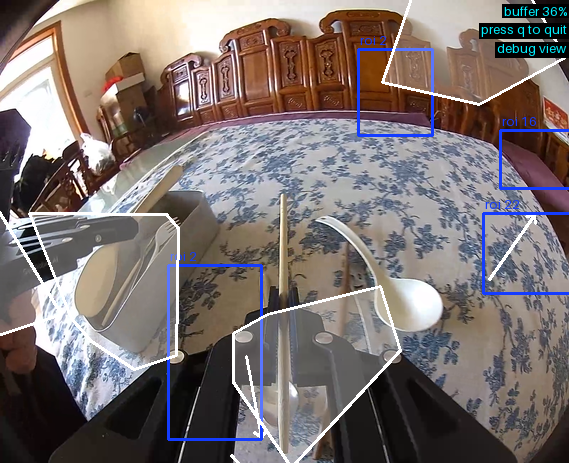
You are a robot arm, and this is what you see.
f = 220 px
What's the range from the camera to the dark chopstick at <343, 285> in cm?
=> 19.4 centimeters
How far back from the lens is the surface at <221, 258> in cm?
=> 24.8 centimeters
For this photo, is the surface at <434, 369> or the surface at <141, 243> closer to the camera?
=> The surface at <434, 369>
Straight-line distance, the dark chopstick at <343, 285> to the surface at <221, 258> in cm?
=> 13.9 centimeters
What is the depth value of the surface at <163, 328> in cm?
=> 19.2 centimeters
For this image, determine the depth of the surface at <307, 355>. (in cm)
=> 7.2 centimeters
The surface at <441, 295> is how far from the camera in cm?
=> 16.1 centimeters
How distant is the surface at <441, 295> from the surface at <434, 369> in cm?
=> 7.1 centimeters
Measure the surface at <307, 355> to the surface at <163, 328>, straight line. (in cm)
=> 18.8 centimeters
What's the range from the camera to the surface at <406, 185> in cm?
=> 27.8 centimeters
